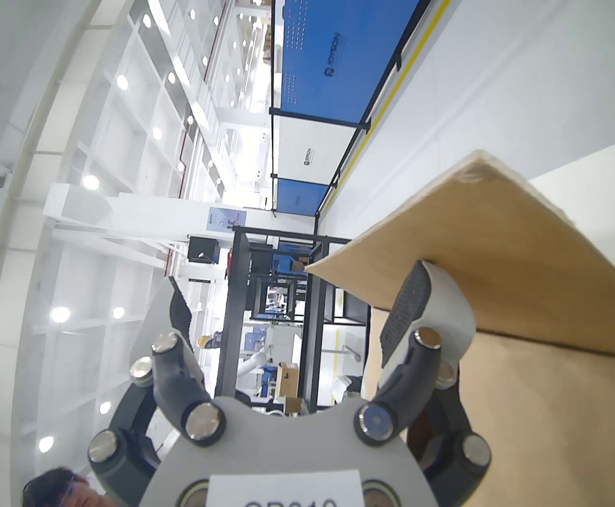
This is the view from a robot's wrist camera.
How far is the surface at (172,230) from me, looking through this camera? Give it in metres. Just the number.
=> 3.58
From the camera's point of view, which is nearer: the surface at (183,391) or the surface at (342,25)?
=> surface at (183,391)
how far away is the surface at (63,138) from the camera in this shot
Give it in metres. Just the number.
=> 2.49
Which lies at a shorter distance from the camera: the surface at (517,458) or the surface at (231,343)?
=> surface at (517,458)
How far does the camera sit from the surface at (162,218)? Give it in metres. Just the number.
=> 3.57
